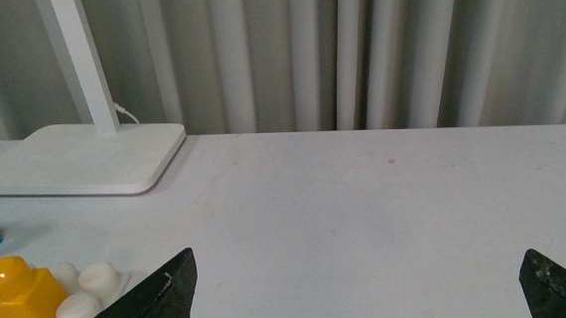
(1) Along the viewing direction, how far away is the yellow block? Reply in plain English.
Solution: Around 0.258 m.
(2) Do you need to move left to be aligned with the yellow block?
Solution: yes
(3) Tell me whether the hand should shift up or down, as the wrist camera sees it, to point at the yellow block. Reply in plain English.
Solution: Down in the wrist-cam view.
